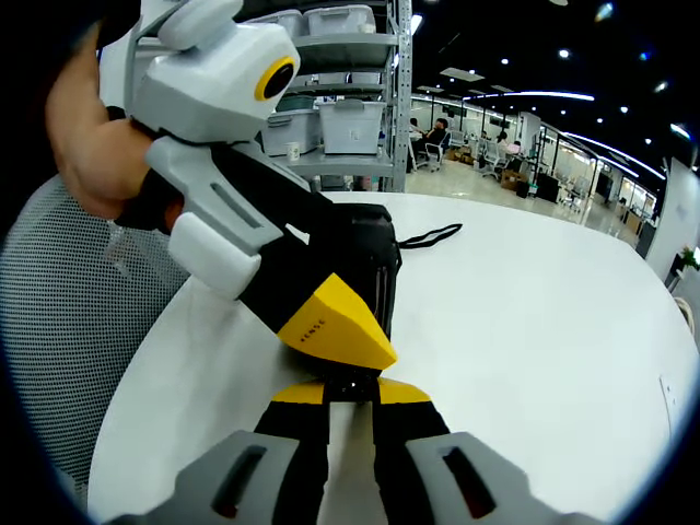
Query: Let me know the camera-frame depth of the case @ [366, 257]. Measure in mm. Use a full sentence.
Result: The case @ [366, 257] is at a depth of 97 mm.
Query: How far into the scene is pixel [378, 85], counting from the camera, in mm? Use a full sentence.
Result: The camera is separated from pixel [378, 85] by 1492 mm.
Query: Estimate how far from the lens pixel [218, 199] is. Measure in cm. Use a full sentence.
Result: The distance between the lens and pixel [218, 199] is 7.0 cm.
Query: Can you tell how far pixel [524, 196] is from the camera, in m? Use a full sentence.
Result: The distance between the lens and pixel [524, 196] is 3.223 m.
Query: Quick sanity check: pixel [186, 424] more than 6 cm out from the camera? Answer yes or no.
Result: Yes.
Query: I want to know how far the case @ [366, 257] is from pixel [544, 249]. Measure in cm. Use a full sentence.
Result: As the crow flies, the case @ [366, 257] to pixel [544, 249] is 32.2 cm.
